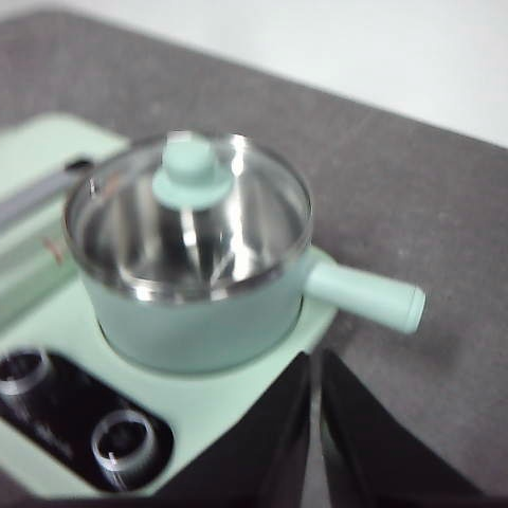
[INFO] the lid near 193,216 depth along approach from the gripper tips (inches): 7.8
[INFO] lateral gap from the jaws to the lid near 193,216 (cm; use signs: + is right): -7.9
